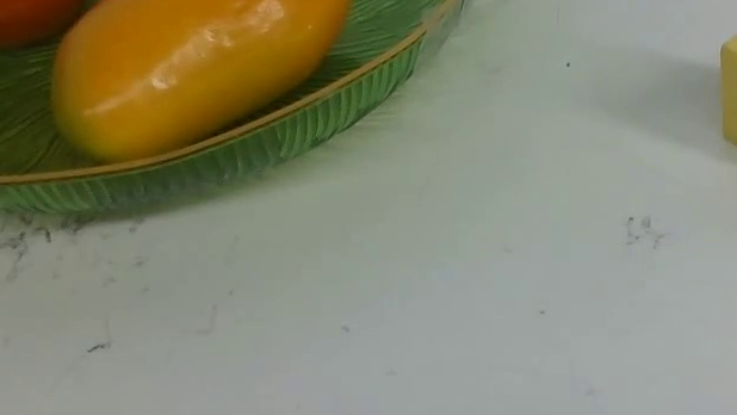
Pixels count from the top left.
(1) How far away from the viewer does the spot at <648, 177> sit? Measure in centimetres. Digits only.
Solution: 32.5
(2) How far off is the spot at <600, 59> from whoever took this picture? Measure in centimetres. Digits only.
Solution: 37.5
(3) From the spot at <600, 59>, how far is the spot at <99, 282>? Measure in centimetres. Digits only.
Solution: 18.2
